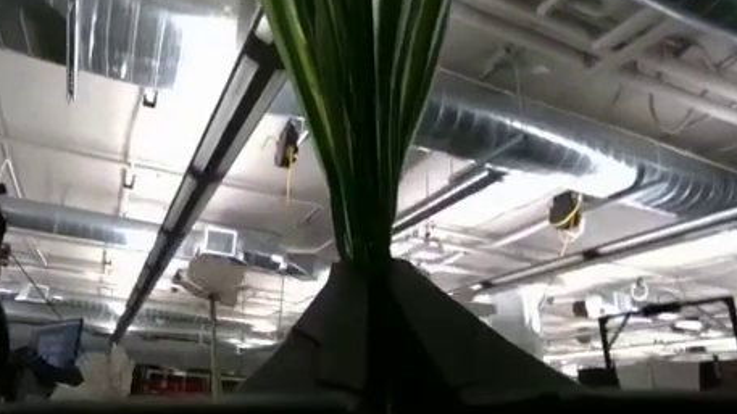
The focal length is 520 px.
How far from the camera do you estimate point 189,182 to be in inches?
115.26

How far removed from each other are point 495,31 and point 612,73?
78.7cm

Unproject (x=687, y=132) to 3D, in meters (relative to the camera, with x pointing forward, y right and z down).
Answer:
(3.615, 2.098, -0.491)

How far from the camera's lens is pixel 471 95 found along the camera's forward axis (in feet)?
9.93

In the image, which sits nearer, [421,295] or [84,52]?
[421,295]

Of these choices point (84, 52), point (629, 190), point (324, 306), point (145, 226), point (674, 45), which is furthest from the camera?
point (145, 226)

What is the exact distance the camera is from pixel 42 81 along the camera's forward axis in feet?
10.50

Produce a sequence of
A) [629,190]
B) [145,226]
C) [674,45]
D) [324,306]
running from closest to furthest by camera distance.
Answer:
[324,306]
[674,45]
[629,190]
[145,226]

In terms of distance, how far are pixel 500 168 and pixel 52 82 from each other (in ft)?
9.71

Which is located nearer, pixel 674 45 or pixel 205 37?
pixel 205 37

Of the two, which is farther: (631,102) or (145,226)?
(145,226)

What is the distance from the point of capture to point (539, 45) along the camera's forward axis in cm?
274.3

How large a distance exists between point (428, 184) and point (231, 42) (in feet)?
7.54

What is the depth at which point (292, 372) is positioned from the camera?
62 mm

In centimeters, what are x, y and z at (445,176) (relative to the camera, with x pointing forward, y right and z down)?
(419.1, 60.0, -24.3)

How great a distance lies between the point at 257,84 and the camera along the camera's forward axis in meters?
2.03

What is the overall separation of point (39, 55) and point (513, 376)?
112.71 inches

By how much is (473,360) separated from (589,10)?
2.92m

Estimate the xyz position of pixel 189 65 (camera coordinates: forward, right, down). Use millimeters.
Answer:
(2498, -886, -701)

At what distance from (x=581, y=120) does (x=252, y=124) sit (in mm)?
2115

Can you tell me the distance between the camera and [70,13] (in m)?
2.16

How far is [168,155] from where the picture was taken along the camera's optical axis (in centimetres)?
387.1

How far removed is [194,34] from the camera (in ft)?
7.74
